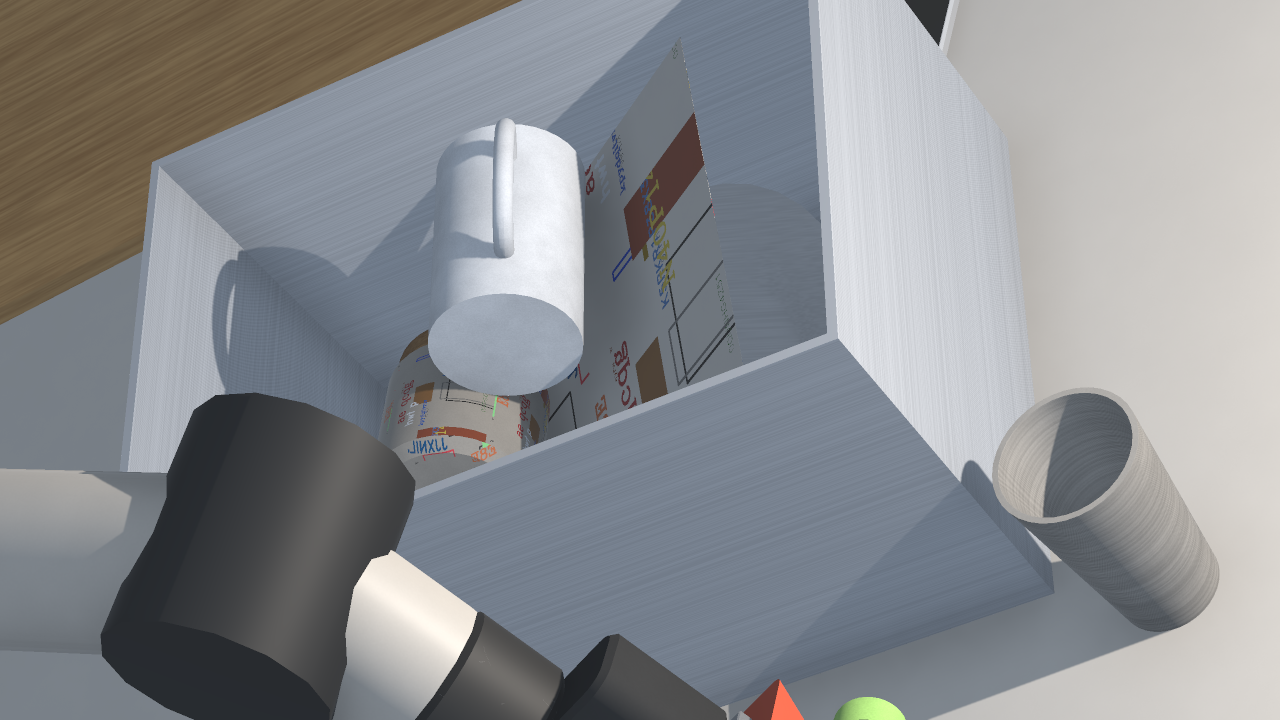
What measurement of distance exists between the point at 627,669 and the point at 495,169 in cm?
54.5

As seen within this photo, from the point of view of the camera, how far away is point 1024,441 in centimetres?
166.1

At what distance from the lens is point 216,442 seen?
124.9 centimetres

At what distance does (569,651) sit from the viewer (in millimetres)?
1774

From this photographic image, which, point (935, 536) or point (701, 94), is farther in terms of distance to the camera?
point (701, 94)

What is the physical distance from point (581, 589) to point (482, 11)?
5.777 ft

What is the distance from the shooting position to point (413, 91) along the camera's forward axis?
6.217ft

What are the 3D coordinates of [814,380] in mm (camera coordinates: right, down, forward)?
(78, 9, 1617)

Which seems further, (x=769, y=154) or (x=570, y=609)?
(x=769, y=154)

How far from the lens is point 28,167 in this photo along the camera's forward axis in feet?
12.09

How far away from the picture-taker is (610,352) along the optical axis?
71.48 inches

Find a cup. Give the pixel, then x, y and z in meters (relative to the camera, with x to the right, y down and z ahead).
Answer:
(1122, 527), at (0.215, 0.075, 1.622)

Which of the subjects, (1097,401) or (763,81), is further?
(763,81)

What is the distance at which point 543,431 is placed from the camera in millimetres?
1835

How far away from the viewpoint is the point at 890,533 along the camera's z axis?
170.4 centimetres

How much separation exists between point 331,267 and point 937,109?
0.37 meters

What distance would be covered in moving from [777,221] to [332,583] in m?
0.64

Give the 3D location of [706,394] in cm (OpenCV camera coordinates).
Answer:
(3.0, 1.5, 162.4)
